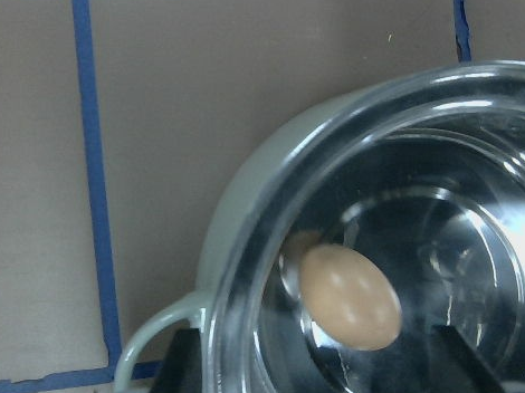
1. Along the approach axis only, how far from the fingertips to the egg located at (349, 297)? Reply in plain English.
The forward distance from the fingertips along the tool axis to the egg located at (349, 297) is 97 mm.
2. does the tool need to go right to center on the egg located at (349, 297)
Yes.
